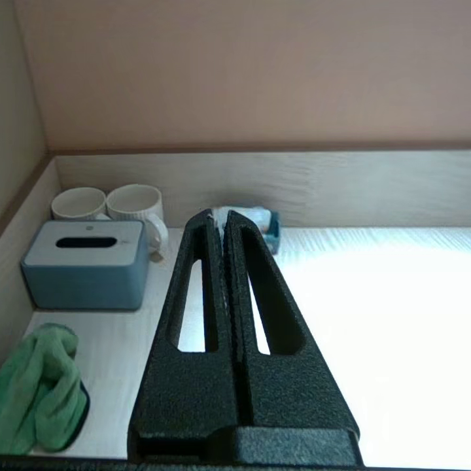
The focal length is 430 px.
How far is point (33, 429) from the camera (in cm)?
46.6
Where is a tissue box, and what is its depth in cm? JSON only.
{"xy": [85, 260], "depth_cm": 57.9}
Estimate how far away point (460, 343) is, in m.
0.550
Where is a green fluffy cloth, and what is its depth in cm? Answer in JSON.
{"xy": [33, 404], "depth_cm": 46.4}
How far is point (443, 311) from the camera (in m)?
0.596
